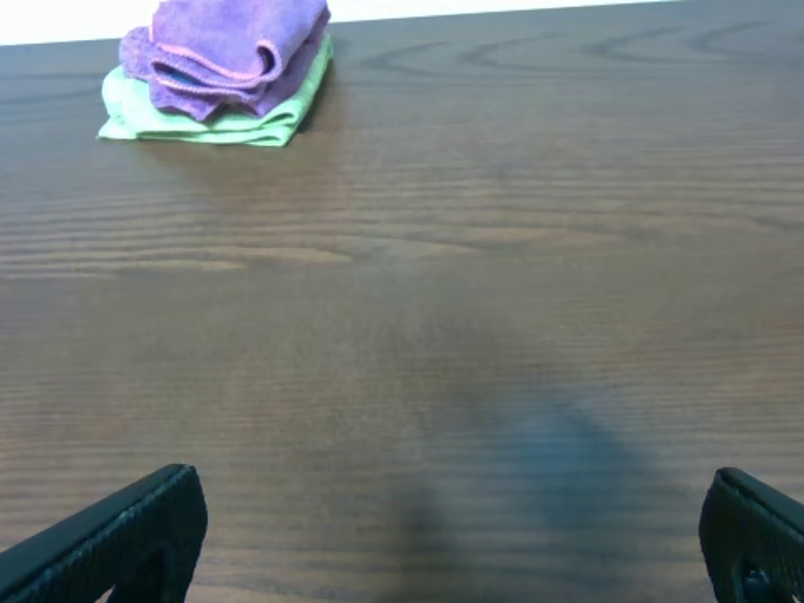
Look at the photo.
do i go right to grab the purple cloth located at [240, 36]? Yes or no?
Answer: no
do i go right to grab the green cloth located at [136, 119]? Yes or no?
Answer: no
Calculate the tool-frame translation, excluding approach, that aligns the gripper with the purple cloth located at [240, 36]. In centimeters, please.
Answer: Shift 13.7 cm left and 7.4 cm up.
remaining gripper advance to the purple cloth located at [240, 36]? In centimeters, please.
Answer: That'd be 33.2 cm.
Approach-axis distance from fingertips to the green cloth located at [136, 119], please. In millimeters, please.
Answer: Close to 346 mm.
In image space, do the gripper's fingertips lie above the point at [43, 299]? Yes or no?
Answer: No.
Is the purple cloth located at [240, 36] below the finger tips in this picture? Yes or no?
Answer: No.
